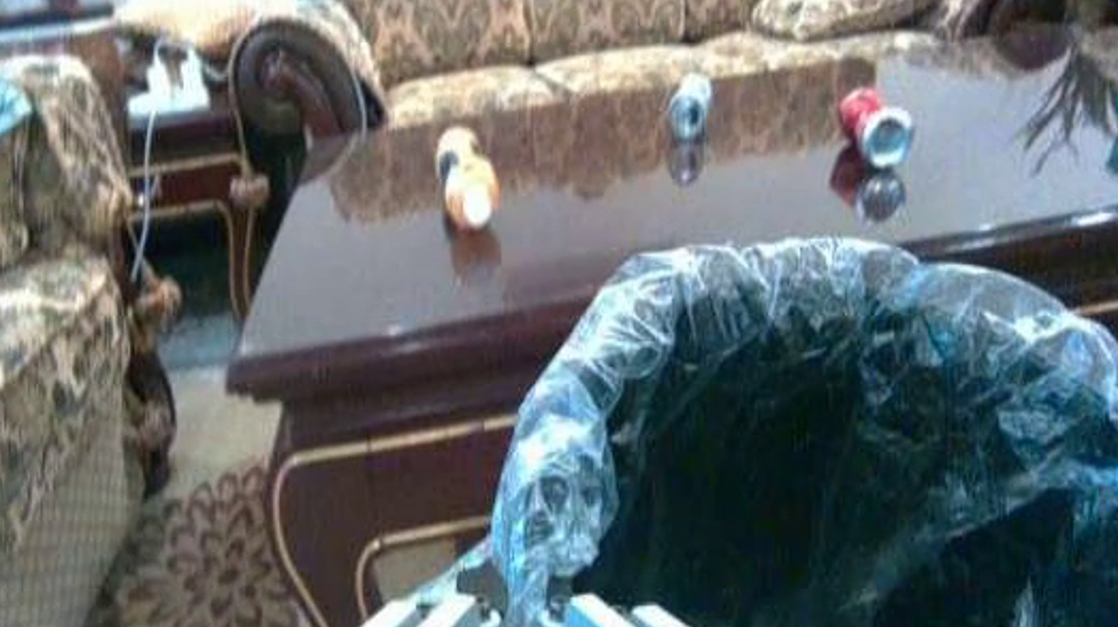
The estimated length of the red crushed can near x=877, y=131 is 4 inches.
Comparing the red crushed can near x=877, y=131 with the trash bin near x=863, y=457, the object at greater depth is the red crushed can.
